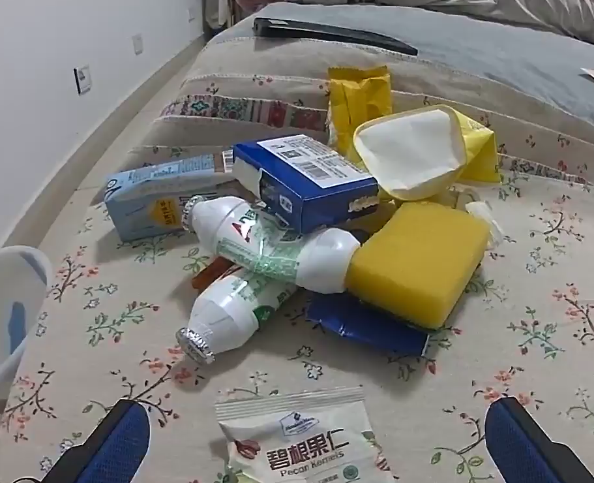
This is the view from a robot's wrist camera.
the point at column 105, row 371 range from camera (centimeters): 22.4
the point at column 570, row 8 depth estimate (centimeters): 82.7
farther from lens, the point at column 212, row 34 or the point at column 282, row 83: point at column 212, row 34
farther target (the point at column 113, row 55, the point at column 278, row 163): point at column 113, row 55
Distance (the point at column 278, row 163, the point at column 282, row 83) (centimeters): 11.8
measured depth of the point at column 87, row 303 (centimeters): 26.7
